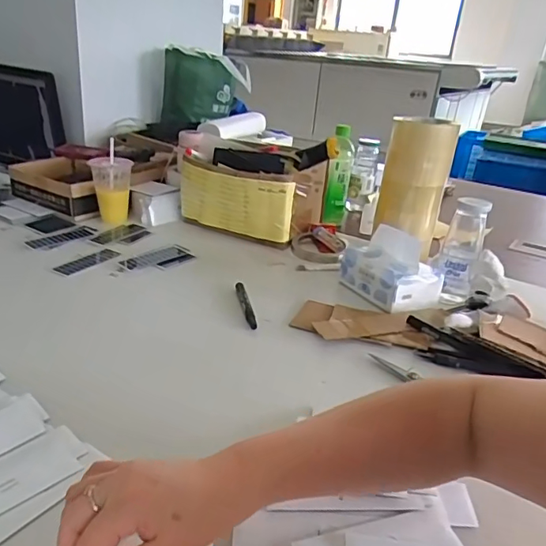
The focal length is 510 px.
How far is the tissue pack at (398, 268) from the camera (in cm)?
82.8
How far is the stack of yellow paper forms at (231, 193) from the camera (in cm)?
101.6
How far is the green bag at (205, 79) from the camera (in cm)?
153.4
